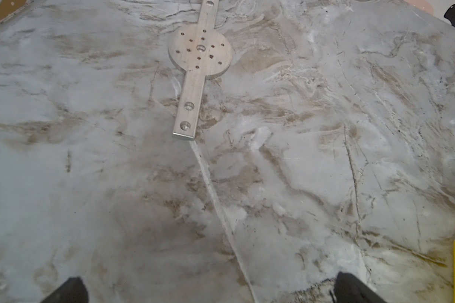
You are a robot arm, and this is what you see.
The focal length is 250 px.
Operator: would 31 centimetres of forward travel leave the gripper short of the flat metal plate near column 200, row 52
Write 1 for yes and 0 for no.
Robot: 0
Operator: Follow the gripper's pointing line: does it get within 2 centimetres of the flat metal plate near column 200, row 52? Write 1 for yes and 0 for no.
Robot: 0
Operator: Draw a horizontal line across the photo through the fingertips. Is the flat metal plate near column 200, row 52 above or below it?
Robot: above
